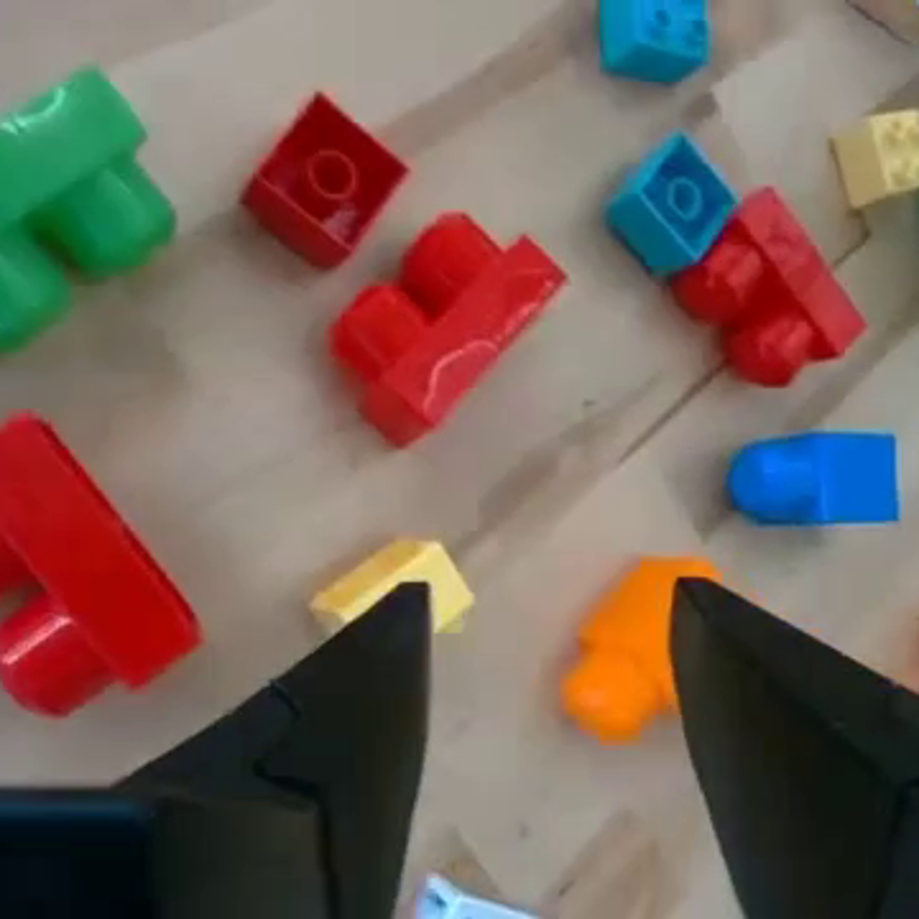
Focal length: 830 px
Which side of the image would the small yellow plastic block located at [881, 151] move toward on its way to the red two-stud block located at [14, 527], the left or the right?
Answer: Left.
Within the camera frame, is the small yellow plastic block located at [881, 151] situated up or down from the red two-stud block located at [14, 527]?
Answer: Up.
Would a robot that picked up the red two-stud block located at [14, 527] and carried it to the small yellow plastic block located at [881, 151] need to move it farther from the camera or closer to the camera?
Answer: Farther.
